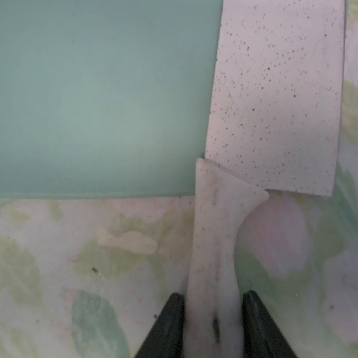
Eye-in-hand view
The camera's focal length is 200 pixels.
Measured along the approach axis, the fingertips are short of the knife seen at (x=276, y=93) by 5.1 cm.
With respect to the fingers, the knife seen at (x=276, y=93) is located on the right.
